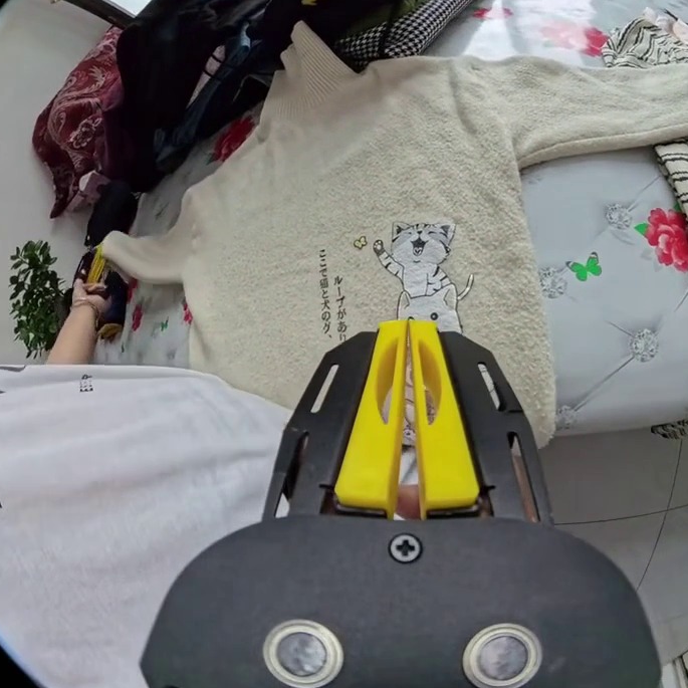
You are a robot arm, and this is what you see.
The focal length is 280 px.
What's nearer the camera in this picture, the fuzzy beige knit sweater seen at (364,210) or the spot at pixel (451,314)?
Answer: Pretty sure it's the spot at pixel (451,314).
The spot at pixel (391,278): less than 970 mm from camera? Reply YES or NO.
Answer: YES.
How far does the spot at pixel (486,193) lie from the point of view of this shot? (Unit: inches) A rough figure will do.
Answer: 13 in from the camera.
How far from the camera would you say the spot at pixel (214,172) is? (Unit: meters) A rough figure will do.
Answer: About 0.75 m.
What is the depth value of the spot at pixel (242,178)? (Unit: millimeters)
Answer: That's 653 mm.
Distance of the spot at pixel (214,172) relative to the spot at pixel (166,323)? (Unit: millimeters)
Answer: About 483 mm apart.
